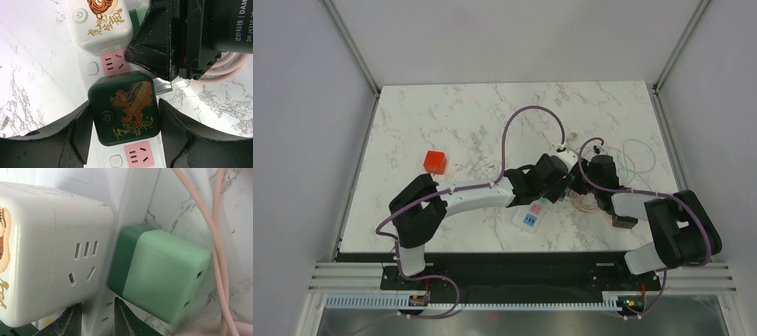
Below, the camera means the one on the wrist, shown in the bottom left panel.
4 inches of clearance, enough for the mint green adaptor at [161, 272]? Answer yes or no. yes
